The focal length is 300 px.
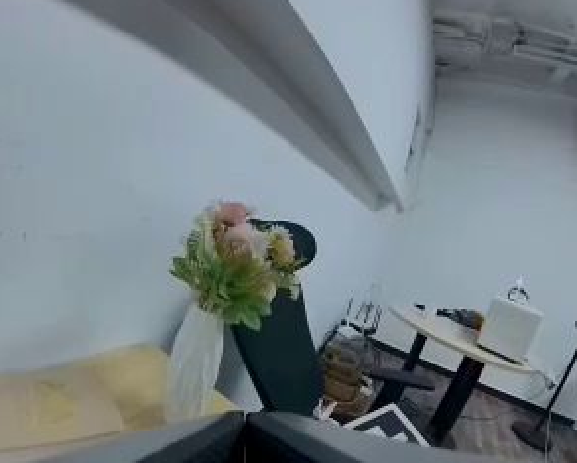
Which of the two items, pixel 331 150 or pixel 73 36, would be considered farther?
pixel 331 150

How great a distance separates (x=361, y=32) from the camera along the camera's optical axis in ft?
2.82

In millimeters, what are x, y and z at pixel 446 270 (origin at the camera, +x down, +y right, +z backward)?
(402, 1749, -3137)

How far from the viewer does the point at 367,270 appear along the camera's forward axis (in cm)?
293.3

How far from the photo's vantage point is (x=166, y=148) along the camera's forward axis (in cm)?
55.0

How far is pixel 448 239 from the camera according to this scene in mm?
3160

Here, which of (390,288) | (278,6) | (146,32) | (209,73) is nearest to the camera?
(146,32)

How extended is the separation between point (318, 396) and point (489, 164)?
3.24 meters

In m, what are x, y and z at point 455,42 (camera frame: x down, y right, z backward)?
(-1.899, 1.689, -2.614)

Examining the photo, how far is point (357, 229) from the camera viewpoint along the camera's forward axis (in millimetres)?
2124

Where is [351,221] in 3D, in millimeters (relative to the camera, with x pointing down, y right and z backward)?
(-66, 405, -1920)

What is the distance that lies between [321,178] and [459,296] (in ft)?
8.66

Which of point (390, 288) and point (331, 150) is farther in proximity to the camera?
point (390, 288)

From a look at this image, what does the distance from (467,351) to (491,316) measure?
252 millimetres

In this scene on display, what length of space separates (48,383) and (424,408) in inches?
104.62

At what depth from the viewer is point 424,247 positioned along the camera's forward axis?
3.25 m

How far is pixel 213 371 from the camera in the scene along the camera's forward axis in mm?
387

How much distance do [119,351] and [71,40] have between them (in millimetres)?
582

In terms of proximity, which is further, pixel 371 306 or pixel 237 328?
pixel 371 306

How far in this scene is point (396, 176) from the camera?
2086 mm

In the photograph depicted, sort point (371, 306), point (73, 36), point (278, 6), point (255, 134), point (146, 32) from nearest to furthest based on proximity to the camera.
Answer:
point (73, 36) → point (146, 32) → point (278, 6) → point (255, 134) → point (371, 306)

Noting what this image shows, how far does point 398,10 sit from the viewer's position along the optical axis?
48.20 inches

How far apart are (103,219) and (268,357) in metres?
0.53
